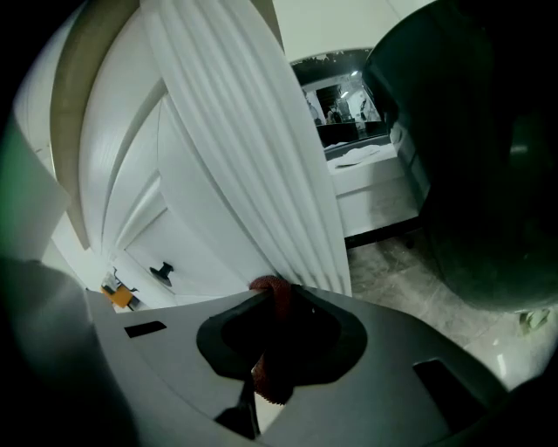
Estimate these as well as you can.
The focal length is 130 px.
> Could you tell me how far apart the cloth located at (276, 301) and the spot at pixel (183, 300) really are?
20.9 cm.
> Is the cloth located at (276, 301) further back in the scene than the spot at pixel (183, 300)?
No.
> So how far away from us is the spot at pixel (170, 237) in this picture?
9.6 cm.
> What's the range from the camera to the spot at pixel (173, 202)?
7.0 cm.
> Give the depth of the spot at pixel (232, 299) relative to the camera.
7.9 cm.
> Which is nearer to us in this shot, the spot at pixel (200, 213) or the spot at pixel (243, 271)?
The spot at pixel (200, 213).
> Where along the depth axis is the spot at pixel (182, 275), counting from the camera?
13.9 cm.
> Calculate the distance from the spot at pixel (232, 299) to the spot at pixel (173, 202).
7.5 cm.
